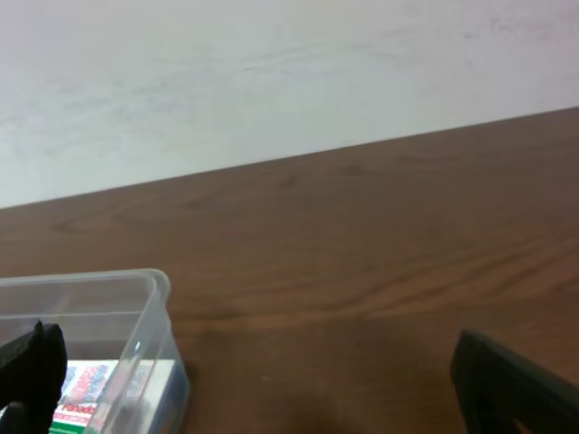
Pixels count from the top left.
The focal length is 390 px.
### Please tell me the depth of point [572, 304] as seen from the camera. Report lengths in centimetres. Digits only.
30.3

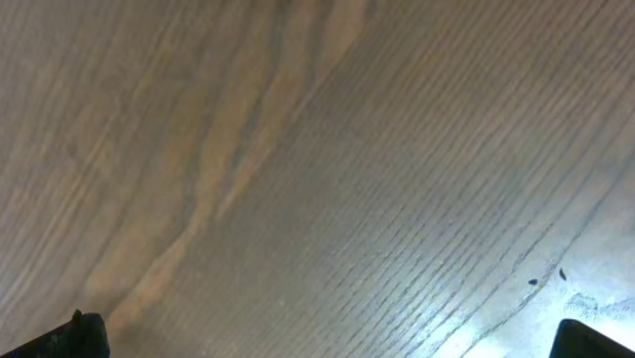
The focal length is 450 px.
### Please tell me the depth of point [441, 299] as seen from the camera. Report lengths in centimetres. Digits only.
25.2

